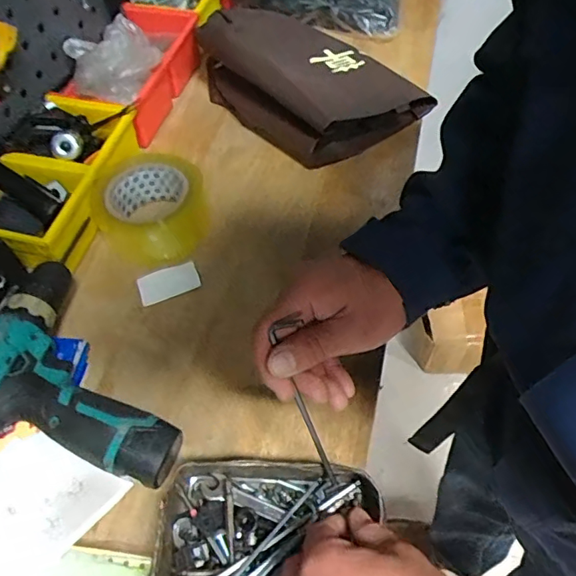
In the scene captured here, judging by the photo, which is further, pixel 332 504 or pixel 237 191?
pixel 237 191

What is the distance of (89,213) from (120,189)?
0.047 metres

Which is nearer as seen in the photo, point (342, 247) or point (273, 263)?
point (342, 247)

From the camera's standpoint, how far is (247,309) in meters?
0.535

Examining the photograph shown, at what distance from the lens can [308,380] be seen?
1.189ft

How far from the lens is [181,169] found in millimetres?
581

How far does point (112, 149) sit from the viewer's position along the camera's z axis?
22.87 inches

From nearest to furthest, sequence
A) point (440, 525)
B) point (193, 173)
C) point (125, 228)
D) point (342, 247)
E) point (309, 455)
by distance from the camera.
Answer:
point (342, 247)
point (309, 455)
point (125, 228)
point (193, 173)
point (440, 525)

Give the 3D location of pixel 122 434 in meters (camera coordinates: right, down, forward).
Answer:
(-0.130, 0.115, 0.401)

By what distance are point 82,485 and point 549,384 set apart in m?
0.357

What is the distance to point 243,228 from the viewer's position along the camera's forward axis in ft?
1.891

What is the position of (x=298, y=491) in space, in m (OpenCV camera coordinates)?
(0.009, 0.166, 0.418)

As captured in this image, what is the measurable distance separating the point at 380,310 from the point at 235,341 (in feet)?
0.658

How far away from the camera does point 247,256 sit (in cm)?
56.6

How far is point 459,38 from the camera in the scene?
2.827ft

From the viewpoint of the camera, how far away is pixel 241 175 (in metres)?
0.622

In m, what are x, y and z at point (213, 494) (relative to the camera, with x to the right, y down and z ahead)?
(-0.059, 0.162, 0.402)

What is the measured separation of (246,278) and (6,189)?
0.260 metres

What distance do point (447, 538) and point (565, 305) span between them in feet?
3.006

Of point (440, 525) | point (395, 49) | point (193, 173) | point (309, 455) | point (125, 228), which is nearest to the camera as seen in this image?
point (309, 455)

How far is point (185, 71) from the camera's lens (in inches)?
27.60

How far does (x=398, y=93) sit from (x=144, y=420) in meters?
0.498

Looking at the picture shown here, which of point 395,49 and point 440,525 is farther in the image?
point 440,525
